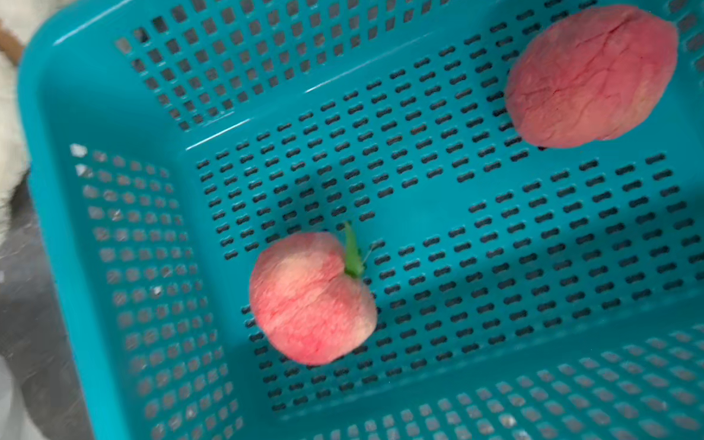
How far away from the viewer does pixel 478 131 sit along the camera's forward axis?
26.9 centimetres

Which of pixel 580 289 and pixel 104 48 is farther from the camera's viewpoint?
pixel 580 289

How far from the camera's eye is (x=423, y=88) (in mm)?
272

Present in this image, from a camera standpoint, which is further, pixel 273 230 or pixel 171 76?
pixel 273 230

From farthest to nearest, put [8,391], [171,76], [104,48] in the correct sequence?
1. [8,391]
2. [171,76]
3. [104,48]

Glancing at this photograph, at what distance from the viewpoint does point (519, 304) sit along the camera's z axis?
25.7 centimetres

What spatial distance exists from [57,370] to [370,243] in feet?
0.796

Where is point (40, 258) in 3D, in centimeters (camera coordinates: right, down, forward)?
(-23.5, 2.5, 25.6)

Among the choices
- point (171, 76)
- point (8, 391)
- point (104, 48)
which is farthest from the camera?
point (8, 391)

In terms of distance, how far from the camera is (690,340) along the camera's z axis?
0.233 meters

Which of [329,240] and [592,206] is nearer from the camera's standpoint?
[329,240]

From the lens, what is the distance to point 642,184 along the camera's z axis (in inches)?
10.50

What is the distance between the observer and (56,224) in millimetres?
156

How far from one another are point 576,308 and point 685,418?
0.257 ft

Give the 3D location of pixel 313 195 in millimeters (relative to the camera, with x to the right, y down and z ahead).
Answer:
(-27, -14, 262)

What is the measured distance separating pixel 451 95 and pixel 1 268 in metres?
0.341

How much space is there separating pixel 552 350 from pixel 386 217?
11.4 cm

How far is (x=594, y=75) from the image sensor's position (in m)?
0.219

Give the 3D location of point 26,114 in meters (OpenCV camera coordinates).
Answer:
(-0.151, -0.047, 0.163)

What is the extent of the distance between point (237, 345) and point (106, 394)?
0.339 ft

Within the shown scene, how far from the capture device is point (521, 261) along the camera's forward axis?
0.863 feet

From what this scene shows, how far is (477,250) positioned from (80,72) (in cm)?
23.6

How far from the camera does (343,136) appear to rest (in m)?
0.268
